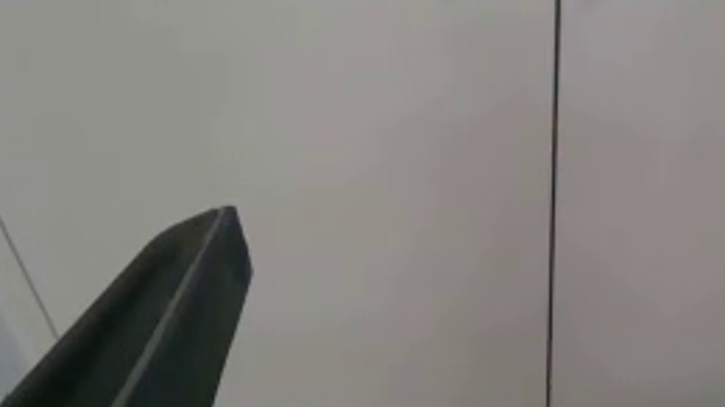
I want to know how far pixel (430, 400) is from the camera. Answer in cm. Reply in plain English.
The depth of pixel (430, 400) is 77.5cm.

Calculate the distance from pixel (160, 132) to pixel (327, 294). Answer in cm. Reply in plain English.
Pixel (160, 132) and pixel (327, 294) sit about 17.4cm from each other.

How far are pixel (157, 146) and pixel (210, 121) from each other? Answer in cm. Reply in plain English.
Going straight from pixel (157, 146) to pixel (210, 121) covers 4.9cm.

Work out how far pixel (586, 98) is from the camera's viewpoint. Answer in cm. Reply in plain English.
Along the camera's viewing axis, pixel (586, 98) is 55.8cm out.

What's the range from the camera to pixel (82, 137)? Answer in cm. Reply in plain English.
The range from the camera to pixel (82, 137) is 66.9cm.

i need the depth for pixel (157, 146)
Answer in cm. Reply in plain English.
Pixel (157, 146) appears at a camera distance of 65.9cm.

